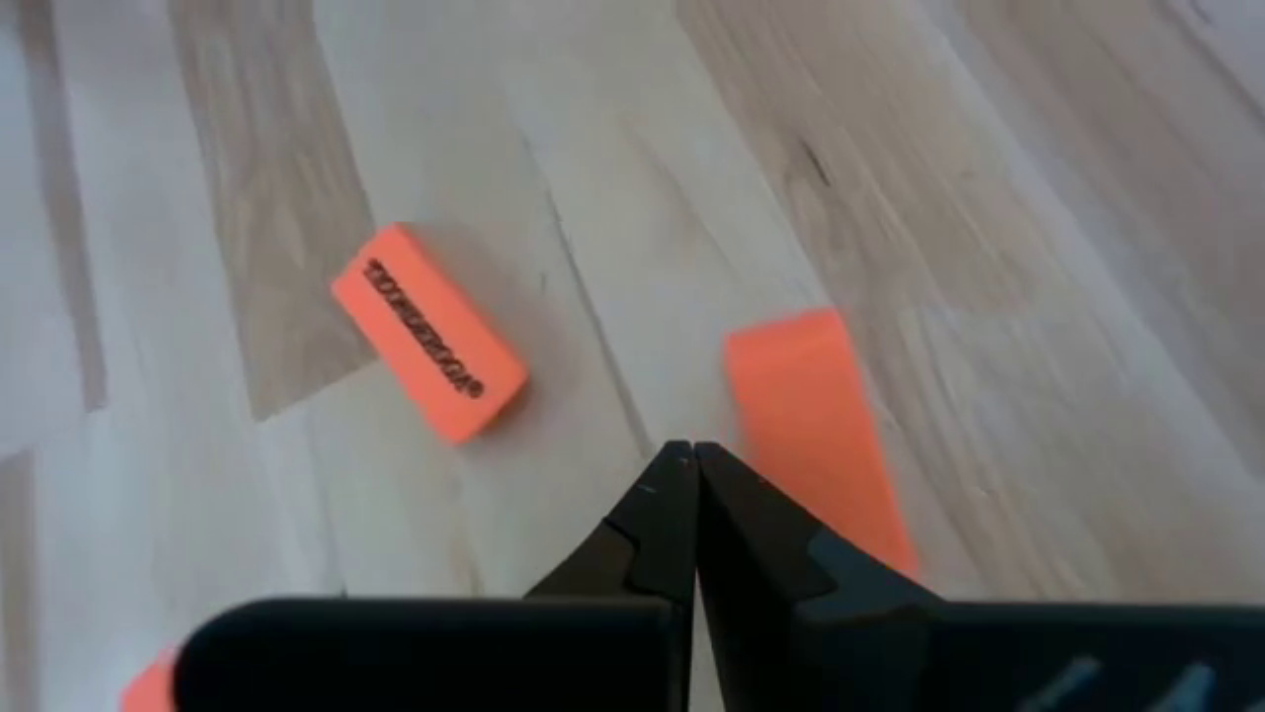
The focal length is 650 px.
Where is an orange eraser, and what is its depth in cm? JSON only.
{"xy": [459, 368], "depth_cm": 13.1}
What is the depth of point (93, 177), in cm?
19.3
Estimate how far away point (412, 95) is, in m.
0.164
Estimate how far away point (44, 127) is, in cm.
20.5
